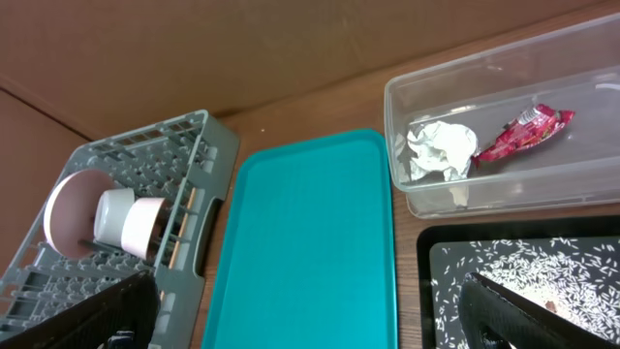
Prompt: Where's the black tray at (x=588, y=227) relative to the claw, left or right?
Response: right

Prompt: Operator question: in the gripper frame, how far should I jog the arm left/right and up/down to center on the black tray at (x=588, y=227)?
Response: 31.1 cm to the right, 12.7 cm down

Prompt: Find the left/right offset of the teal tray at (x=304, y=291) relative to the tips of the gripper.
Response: 0.6 cm to the left

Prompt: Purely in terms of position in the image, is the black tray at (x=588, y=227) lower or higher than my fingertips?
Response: higher

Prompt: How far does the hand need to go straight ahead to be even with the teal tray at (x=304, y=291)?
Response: 28.2 cm

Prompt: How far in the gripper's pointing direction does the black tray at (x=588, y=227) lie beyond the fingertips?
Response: 22.0 cm

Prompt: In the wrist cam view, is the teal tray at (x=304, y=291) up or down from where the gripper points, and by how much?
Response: 28.5 cm down

